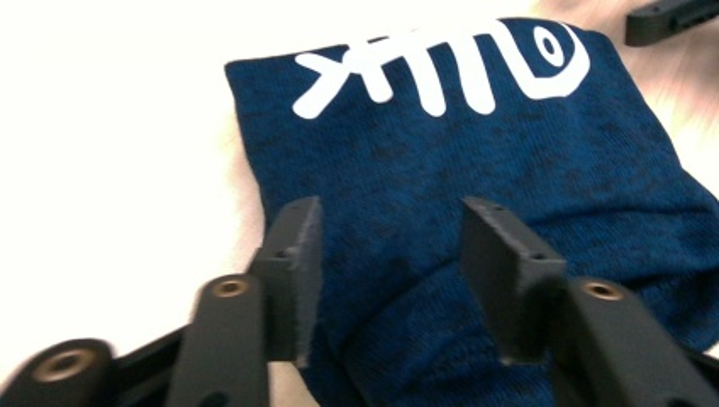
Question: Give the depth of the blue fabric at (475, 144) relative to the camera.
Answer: 137 mm

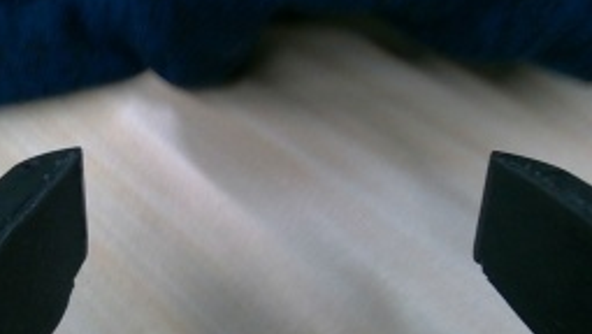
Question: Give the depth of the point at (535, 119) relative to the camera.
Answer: 161 mm

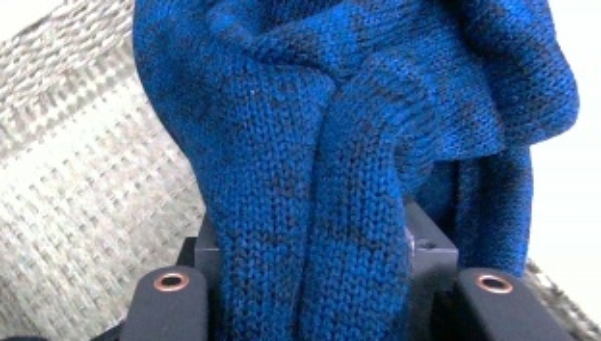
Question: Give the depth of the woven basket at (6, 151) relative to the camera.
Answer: 318 mm

